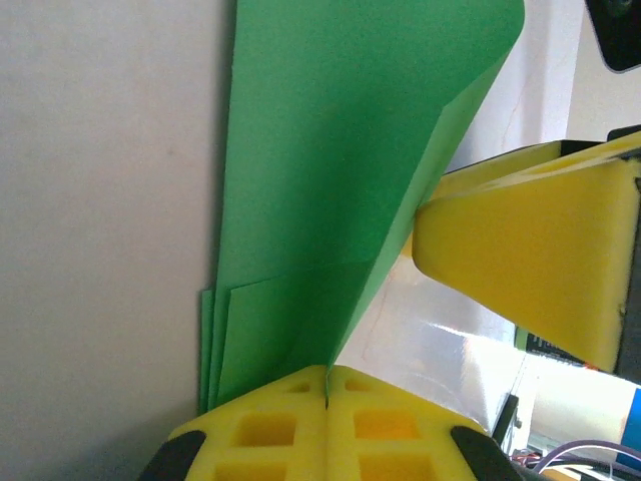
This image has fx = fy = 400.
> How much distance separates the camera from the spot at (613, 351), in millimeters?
64 millimeters
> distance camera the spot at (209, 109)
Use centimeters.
6.7 centimeters
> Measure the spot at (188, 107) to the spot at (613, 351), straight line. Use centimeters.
8.0 centimeters
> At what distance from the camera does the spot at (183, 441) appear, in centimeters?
6.0 centimeters
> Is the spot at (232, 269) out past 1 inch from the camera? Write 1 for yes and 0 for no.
1
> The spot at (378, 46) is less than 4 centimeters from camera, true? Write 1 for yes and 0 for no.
0
